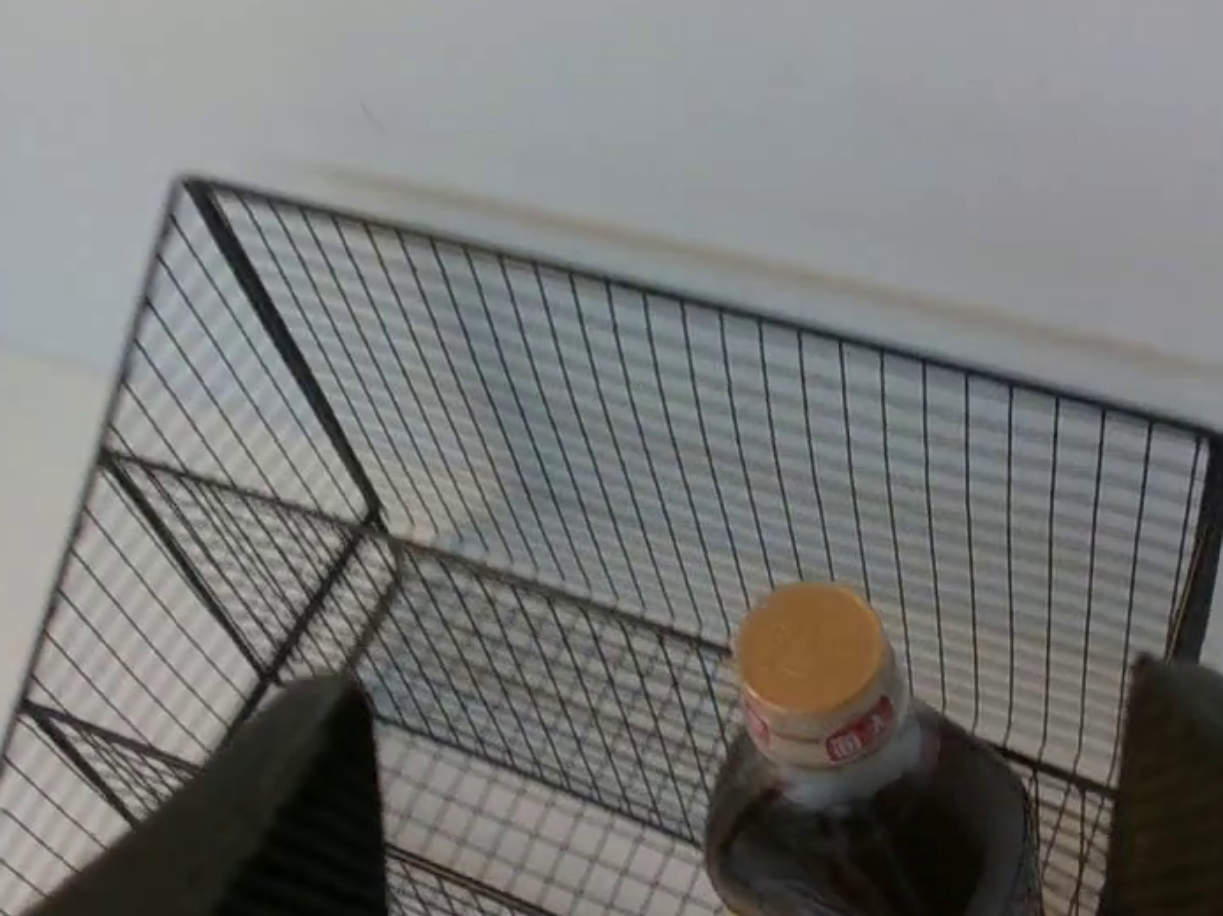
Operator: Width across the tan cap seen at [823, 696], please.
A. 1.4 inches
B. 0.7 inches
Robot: A
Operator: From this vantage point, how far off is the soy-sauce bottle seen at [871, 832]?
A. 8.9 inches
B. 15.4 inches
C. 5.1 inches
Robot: B
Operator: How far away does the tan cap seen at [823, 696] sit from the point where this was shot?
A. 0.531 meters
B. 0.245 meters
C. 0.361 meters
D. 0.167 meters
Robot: C
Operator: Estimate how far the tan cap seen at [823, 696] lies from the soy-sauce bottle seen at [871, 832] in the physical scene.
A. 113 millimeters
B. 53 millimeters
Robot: B
